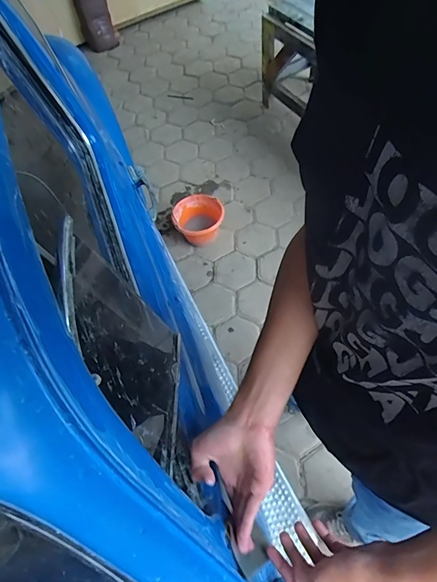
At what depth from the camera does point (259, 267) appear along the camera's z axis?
1.742 meters

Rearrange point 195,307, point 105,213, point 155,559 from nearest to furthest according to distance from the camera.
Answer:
1. point 155,559
2. point 105,213
3. point 195,307

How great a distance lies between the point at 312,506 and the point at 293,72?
7.098ft

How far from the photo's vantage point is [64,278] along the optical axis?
0.338 meters

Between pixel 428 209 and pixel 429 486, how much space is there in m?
0.331

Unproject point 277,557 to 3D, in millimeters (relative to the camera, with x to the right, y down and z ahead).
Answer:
(73, 328, 468)

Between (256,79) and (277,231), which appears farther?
(256,79)

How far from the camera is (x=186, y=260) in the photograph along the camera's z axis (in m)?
1.813

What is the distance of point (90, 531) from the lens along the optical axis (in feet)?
0.917

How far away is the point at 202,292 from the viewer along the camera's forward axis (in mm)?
1701

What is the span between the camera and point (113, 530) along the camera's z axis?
29.2 centimetres

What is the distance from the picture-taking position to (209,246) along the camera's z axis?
1851mm

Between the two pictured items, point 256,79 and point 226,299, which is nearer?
point 226,299

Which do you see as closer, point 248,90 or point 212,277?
point 212,277

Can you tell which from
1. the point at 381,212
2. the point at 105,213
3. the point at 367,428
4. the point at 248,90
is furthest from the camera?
the point at 248,90

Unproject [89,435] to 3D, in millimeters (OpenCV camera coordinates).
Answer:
(-97, 109, 290)

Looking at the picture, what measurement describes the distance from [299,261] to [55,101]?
0.609m

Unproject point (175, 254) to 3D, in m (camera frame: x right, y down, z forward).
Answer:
(-0.205, -0.174, 1.833)

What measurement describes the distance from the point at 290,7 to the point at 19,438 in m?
2.123

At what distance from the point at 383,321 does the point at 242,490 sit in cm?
27.7

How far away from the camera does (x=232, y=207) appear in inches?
76.45

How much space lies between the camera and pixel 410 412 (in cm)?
35.6

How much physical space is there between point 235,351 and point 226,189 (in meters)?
0.903
